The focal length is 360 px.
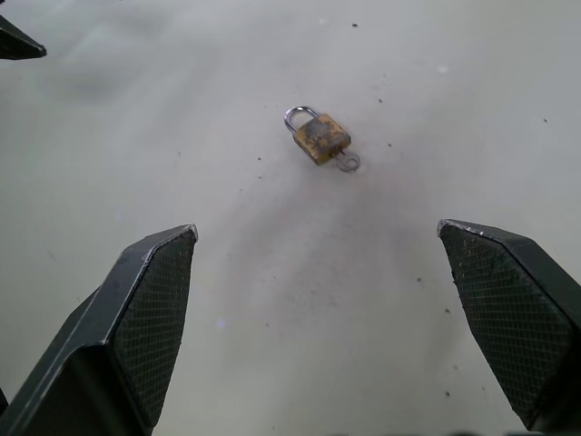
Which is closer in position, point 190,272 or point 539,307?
point 539,307

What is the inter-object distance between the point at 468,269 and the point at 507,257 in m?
0.017

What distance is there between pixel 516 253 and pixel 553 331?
0.016 m

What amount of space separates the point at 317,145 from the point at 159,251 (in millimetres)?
113

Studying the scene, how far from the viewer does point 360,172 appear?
0.541ft

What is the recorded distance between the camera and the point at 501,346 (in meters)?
0.075

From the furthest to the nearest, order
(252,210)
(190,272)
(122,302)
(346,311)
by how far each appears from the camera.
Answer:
(252,210) → (346,311) → (190,272) → (122,302)

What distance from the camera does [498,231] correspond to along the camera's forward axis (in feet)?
0.270

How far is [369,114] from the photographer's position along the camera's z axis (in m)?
0.178

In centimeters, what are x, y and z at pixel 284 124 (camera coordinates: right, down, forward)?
(-0.1, -4.8, 18.8)

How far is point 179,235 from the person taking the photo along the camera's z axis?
0.089m

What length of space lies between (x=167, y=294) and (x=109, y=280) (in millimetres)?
14

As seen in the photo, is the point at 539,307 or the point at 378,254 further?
the point at 378,254

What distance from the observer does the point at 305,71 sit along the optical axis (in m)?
0.201

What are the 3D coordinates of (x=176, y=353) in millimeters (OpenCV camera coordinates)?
(-25, 31, 80)

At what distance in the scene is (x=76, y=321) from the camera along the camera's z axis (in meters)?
0.060

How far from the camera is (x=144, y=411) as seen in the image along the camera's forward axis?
6.4 centimetres

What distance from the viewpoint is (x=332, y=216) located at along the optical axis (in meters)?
0.158

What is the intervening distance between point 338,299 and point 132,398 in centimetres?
9.0

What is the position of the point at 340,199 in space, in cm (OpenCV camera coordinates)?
(2.5, -0.8, 16.1)

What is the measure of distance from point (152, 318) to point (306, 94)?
15.6cm

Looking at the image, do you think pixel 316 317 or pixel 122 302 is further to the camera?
pixel 316 317

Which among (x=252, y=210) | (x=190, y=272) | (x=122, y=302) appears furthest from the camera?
(x=252, y=210)
